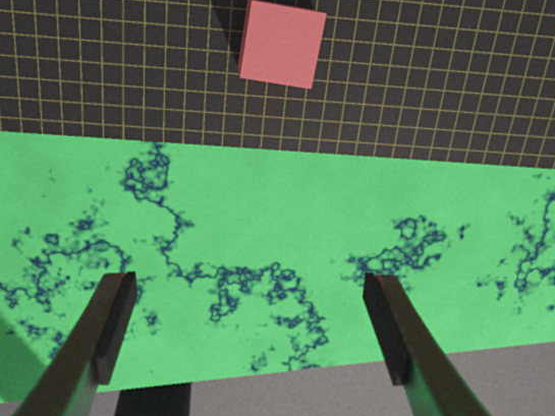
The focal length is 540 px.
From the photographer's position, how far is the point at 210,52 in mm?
393

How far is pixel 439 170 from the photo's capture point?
44.7 cm

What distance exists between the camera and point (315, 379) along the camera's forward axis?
160.3 centimetres

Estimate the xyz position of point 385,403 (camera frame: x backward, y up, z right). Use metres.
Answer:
(-1.662, -0.591, 0.325)

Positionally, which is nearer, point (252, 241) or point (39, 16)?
point (39, 16)

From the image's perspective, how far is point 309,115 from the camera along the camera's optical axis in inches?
16.47

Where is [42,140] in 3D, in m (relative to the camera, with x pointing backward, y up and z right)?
(-0.405, 0.051, -0.179)

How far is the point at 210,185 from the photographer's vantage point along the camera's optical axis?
43.2 centimetres

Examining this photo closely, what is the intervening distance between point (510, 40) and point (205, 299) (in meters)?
0.318

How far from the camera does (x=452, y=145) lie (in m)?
0.440

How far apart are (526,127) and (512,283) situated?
14.3 centimetres

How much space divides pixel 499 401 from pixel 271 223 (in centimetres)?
153.9

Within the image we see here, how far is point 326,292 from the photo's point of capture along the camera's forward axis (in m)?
0.482

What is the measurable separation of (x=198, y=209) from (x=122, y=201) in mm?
60

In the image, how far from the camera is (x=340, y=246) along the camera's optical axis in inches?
18.32

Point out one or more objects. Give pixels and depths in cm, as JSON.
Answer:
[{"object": "block", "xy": [280, 43], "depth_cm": 34.9}]
